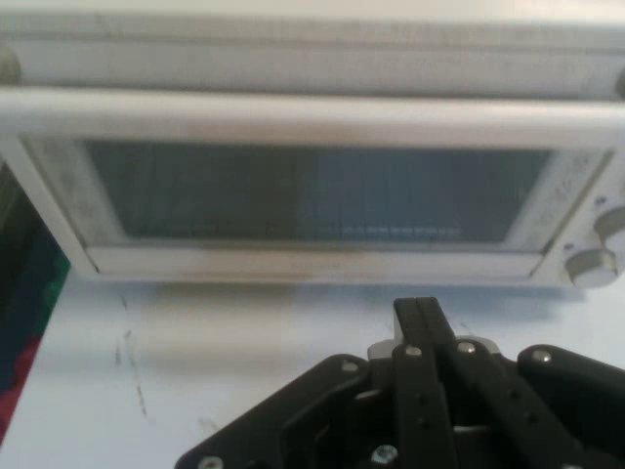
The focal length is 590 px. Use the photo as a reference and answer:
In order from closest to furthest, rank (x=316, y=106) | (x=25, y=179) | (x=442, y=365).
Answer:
1. (x=442, y=365)
2. (x=316, y=106)
3. (x=25, y=179)

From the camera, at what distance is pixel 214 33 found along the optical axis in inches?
12.67

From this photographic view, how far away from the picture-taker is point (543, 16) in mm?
318

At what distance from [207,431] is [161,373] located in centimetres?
6.5

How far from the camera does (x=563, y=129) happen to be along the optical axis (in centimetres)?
31.3

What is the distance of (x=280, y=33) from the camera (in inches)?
12.67

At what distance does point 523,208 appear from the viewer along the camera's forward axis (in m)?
0.455

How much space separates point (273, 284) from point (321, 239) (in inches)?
3.50

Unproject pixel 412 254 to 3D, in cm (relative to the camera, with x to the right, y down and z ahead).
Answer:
(8.6, 1.8, 50.8)

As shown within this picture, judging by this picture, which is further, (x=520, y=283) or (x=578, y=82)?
(x=520, y=283)

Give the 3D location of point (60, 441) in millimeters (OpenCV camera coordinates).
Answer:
(-203, 167, 478)

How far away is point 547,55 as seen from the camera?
33.3cm

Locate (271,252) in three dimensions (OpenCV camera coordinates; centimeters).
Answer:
(-3.6, 1.6, 50.8)

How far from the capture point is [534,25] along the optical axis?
31.9 cm

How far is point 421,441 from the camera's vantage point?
0.327ft

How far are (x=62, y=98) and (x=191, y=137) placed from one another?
0.220 ft

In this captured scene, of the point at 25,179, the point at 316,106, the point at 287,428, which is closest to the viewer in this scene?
the point at 287,428

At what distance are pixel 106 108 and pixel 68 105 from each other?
2.0cm

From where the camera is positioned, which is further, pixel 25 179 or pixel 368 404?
pixel 25 179

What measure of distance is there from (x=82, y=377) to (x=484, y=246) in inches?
14.14

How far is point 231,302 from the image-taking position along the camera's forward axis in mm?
550

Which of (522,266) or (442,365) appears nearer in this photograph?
(442,365)
